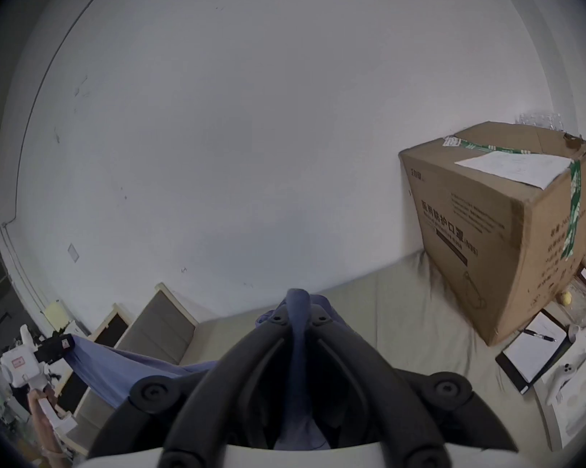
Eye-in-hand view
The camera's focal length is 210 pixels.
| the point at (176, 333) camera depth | 1070 mm. |
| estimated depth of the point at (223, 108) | 694 mm. |
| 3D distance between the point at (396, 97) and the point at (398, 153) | 231 mm. |
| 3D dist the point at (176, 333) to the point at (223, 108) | 1276 mm. |
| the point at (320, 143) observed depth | 739 mm. |
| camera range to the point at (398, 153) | 723 mm. |
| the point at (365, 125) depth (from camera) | 688 mm. |
